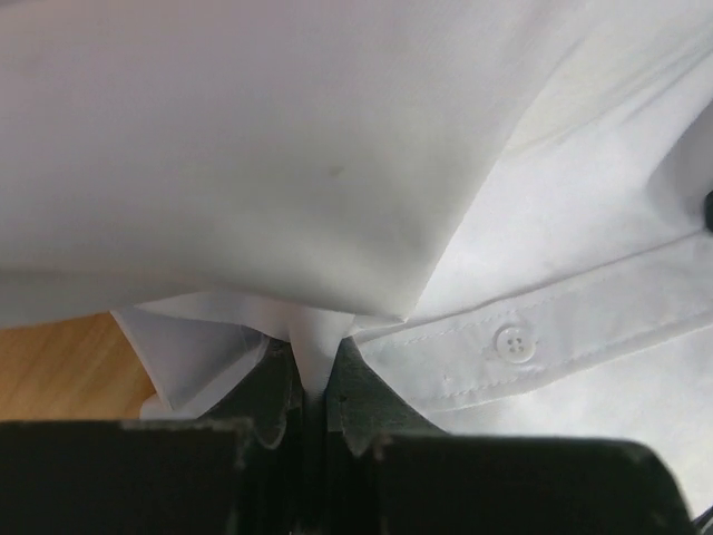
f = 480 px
Input: What displacement of the button at 514,339, in camera-frame left/right, up/down and forward/back, would make it coincide with the shirt at 408,175? Report lengths in cm. Positive means right and down and forward.
Output: [-3.7, -4.9, -1.7]
Input: Suppose the fingers open to 3 cm. Is the button narrow enough to slip between them?
Output: yes
